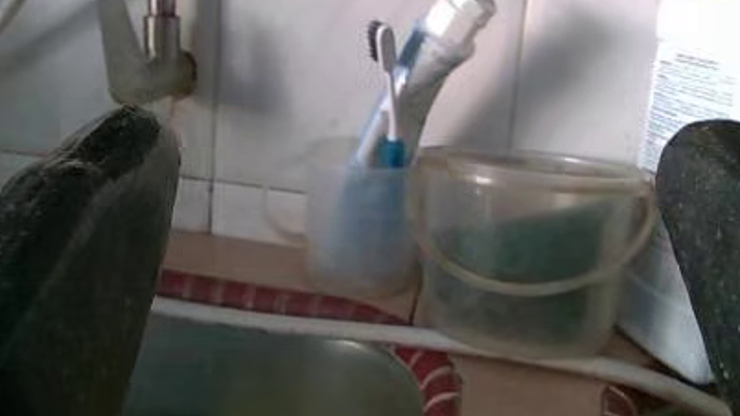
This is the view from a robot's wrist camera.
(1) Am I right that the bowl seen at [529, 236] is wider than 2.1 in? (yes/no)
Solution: yes
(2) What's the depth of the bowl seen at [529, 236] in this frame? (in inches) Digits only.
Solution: 13.6
